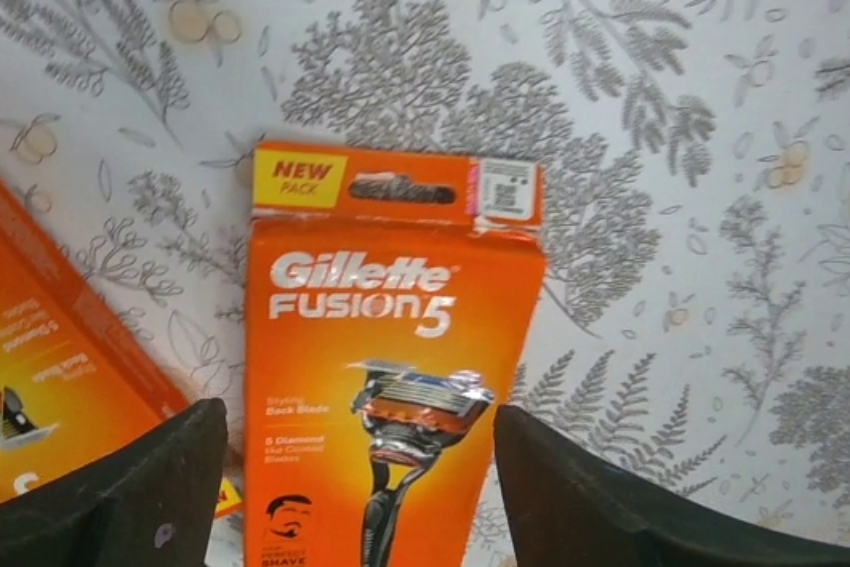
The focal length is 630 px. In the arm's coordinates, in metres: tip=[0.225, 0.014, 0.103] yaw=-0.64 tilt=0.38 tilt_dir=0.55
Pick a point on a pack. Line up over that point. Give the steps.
Pack: at (396, 263)
Where the gripper would land: (330, 291)
Gap right in the picture ≈ 0.021 m
Gap up in the picture ≈ 0.008 m
Picture right, in the arm's axes = (cos(yaw), sin(yaw)) = (cos(-0.64), sin(-0.64)) = (0.802, -0.597)
Picture up, in the arm's axes = (-sin(yaw), cos(yaw)) = (0.597, 0.802)
Move = gap right × picture right + gap up × picture up = 0.021 × (0.802, -0.597) + 0.008 × (0.597, 0.802) = (0.022, -0.006) m
Goal = tip + move = (0.225, 0.014) + (0.022, -0.006) = (0.247, 0.008) m
Distance to move = √(0.022² + (-0.006)²) = 0.023 m
Lined up before moving (within 0.02 m)? 0.023 ≥ 0.02, so no
